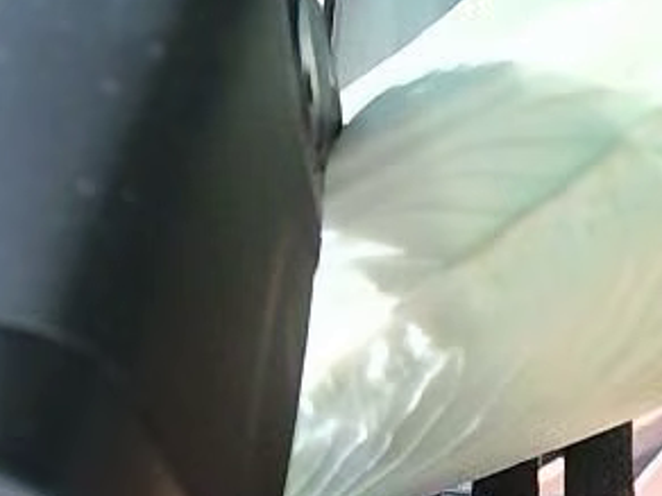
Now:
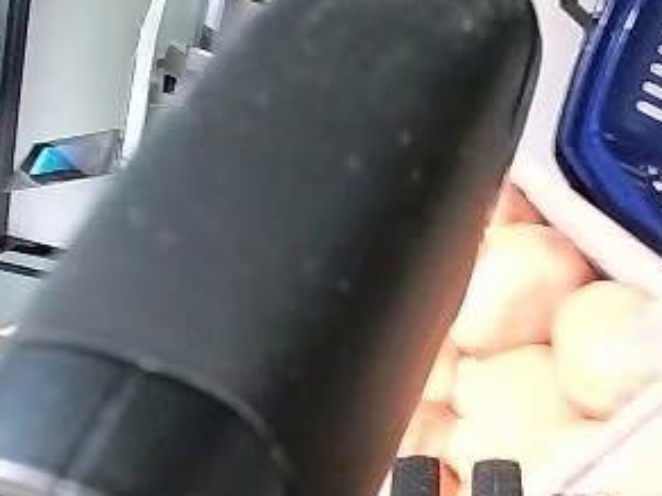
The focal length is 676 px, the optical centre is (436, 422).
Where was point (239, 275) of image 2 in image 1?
moved
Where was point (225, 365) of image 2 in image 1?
moved
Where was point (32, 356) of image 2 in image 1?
moved
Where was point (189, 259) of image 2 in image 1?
moved
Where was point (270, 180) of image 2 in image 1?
moved
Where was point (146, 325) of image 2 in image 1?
moved
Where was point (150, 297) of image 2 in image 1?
moved
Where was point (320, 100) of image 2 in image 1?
moved
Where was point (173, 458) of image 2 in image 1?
on the gripper
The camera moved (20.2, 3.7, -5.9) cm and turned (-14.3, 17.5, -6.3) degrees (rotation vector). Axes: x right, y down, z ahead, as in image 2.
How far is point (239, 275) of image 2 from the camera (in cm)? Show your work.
In image 1: it moved, so can't triangulate
Depth ~ 5.8 cm
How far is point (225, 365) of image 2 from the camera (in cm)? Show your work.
In image 1: it moved, so can't triangulate
Depth ~ 5.5 cm
